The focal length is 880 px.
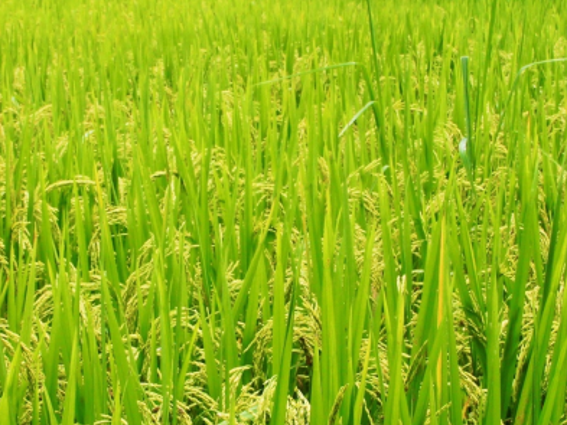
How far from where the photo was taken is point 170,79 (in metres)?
2.96

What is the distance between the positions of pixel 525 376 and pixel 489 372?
0.12 meters

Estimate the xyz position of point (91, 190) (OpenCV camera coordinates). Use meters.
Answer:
(-0.34, -0.04, 1.52)

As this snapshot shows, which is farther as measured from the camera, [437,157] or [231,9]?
[231,9]

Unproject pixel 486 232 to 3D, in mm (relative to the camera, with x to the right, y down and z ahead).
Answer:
(286, 29, 1304)

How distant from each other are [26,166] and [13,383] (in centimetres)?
86

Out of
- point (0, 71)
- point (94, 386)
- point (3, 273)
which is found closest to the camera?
point (94, 386)

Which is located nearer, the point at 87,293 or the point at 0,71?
the point at 87,293

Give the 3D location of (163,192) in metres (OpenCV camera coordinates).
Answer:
(-0.21, -0.04, 1.53)

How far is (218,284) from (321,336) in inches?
6.0

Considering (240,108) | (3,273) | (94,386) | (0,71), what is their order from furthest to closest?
(0,71), (240,108), (3,273), (94,386)

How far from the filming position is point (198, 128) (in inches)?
71.5

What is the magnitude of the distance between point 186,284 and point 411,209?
0.40m

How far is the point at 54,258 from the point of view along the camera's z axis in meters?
1.20

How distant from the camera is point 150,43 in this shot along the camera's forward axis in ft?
11.2

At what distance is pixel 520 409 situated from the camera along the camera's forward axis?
827mm

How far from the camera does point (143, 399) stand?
2.50 ft

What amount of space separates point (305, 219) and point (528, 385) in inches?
15.9

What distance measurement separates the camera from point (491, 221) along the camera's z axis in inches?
51.9

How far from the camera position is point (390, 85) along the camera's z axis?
245 centimetres

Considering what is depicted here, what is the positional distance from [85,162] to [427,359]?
925 millimetres

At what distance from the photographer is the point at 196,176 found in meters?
1.56

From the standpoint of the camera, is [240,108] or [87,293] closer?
[87,293]
